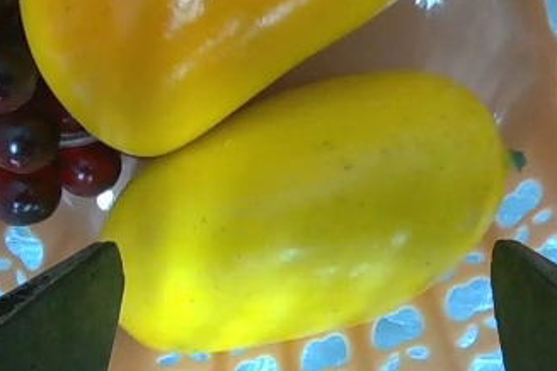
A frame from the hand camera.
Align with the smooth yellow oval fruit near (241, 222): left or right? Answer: left
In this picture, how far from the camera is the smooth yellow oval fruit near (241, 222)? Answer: around 0.165 m
